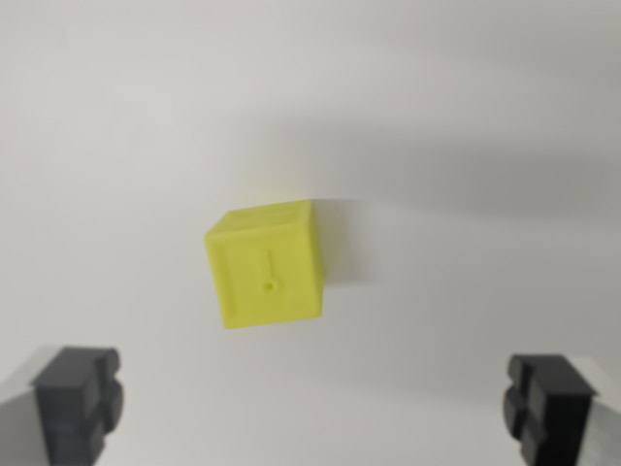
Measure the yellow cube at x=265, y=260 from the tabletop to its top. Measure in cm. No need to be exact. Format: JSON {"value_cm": 5}
